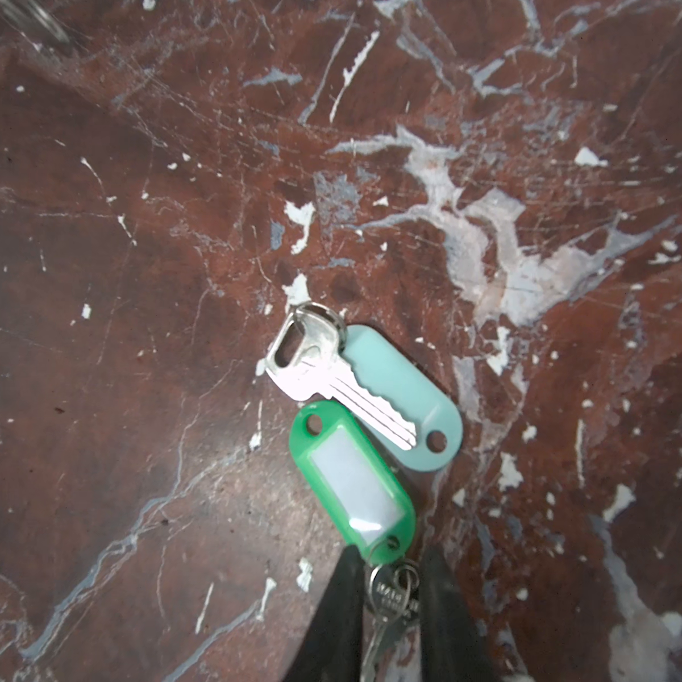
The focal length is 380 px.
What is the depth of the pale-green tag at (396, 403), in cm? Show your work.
Actual size ≈ 4.3 cm
Edge pixels: (343, 352), (453, 457)
Apparent size = sqrt((453 - 343)^2 + (457 - 352)^2) = 152 px
Depth = focal length * actual size / apparent size = 380 * 4.3 / 152 = 10.8 cm
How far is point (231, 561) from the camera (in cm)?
12.2
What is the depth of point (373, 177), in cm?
12.4
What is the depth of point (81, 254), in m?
0.145
